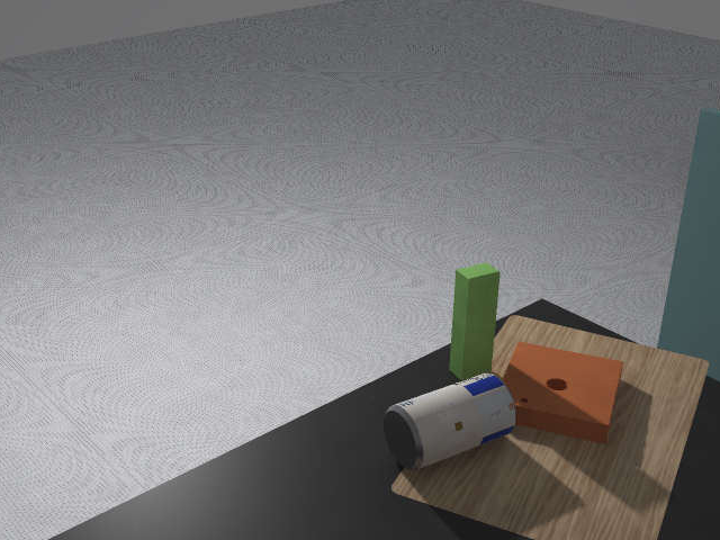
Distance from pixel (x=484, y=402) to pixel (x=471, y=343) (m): 0.130 m
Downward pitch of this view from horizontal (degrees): 27 deg
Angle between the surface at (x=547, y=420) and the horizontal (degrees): 90 deg
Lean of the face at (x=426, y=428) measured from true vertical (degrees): 45 deg
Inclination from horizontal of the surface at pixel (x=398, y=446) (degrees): 90 deg
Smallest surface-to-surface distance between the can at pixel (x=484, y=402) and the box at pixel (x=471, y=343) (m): 0.062 m
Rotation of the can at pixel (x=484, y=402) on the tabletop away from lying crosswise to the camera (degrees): 31 deg
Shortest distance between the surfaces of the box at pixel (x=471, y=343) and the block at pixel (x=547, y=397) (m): 0.021 m
